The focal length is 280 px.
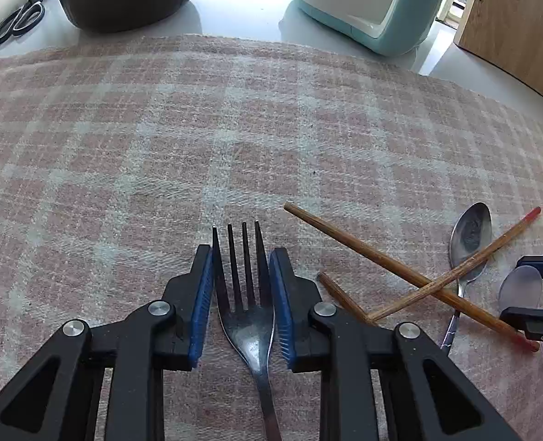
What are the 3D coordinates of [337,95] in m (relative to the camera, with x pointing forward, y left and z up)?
(0.181, -0.048, 0.086)

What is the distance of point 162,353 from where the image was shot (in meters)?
0.067

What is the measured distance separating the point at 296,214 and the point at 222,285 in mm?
50

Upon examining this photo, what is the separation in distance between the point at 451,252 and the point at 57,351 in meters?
0.185

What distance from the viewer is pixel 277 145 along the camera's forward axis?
0.157m

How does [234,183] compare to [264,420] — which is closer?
[264,420]

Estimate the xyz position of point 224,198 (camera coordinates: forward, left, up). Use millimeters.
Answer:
(140, 23, 11)

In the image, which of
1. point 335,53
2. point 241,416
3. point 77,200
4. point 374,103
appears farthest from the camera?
point 335,53

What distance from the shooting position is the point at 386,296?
13.1cm

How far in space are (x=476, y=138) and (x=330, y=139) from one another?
147 mm

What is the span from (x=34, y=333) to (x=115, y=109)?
14.5 cm

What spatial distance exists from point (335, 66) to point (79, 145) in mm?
195

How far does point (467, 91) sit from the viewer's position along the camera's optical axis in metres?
0.221

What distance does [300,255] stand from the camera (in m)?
0.134

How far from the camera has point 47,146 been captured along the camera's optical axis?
0.135m

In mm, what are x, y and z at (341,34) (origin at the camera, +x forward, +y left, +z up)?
(225, -73, 176)

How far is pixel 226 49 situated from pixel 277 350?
0.207 metres

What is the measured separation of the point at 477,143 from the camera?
0.190 m

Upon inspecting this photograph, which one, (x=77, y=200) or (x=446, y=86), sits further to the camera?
(x=446, y=86)

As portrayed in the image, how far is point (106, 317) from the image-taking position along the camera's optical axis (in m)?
0.108

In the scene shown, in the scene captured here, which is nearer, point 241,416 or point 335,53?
point 241,416

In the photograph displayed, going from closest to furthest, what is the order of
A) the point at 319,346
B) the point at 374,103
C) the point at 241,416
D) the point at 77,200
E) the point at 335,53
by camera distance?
the point at 319,346 → the point at 241,416 → the point at 77,200 → the point at 374,103 → the point at 335,53

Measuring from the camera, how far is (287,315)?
0.278 ft
